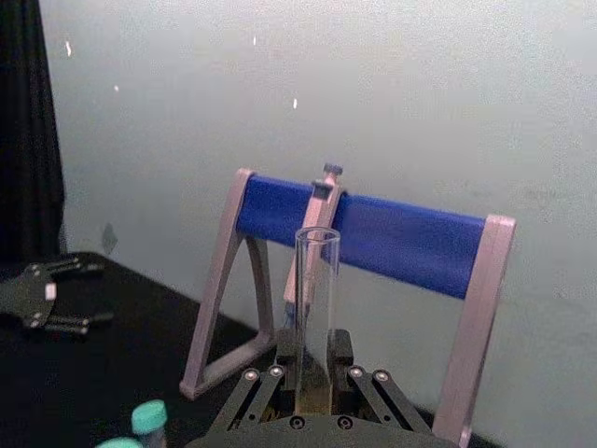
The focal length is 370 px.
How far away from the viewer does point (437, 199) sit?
0.419m

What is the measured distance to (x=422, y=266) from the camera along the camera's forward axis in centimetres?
31.5

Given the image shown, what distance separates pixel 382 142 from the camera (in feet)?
1.461

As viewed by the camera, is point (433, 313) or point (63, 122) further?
point (63, 122)

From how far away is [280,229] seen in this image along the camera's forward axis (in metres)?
0.401

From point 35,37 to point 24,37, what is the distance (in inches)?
0.87

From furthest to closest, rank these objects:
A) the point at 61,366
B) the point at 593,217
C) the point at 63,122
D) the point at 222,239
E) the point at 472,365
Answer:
the point at 63,122 > the point at 61,366 > the point at 222,239 > the point at 593,217 > the point at 472,365

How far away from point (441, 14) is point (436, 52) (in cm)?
3.8

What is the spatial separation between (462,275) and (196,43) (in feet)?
1.772

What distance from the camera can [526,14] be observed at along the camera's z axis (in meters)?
0.348

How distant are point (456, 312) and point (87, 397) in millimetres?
443

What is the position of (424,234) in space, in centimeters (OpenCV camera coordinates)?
(11.1, 0.9, 31.7)

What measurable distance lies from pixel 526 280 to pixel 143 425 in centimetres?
37.6

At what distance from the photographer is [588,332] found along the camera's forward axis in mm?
357

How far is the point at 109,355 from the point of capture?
50.5 centimetres

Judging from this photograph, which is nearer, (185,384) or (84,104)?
(185,384)

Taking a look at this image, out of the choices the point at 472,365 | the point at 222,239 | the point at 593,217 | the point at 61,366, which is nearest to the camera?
the point at 472,365

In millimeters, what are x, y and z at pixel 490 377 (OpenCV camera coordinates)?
(219, 173, 411)

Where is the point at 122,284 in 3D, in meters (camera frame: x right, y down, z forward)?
(-0.345, 0.119, 0.725)

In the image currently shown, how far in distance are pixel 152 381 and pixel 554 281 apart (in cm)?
47.4

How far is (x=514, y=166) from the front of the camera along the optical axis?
0.372 metres

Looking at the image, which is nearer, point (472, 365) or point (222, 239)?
point (472, 365)

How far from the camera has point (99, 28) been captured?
0.738 meters
